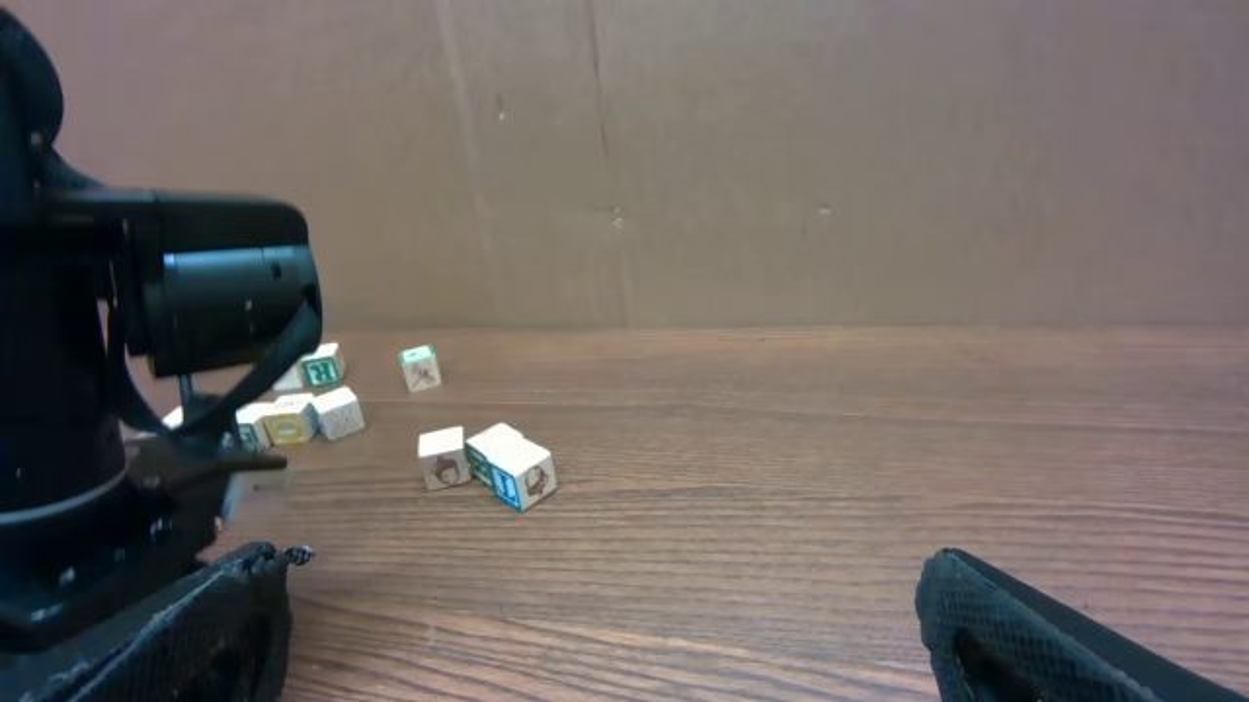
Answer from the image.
Teleop here, how wide is the lettered cube at (522, 465) so I can set the jaws (cm)?
4.0 centimetres
Find the depth of the lettered cube at (522, 465). Give it in cm.
40.0 centimetres
